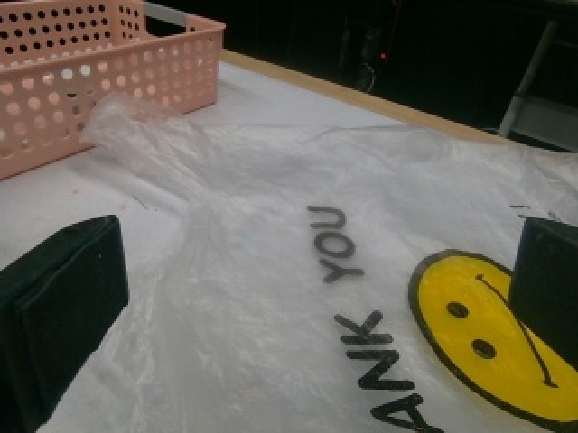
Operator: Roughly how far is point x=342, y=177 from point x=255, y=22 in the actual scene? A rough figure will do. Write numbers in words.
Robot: one hundred thirty centimetres
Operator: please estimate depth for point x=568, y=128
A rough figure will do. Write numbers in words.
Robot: one hundred forty-two centimetres
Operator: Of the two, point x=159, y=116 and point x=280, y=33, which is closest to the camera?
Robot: point x=159, y=116
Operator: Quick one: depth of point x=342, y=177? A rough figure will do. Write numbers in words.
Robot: thirty-two centimetres
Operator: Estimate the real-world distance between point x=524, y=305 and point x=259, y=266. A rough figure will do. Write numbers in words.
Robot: seventeen centimetres
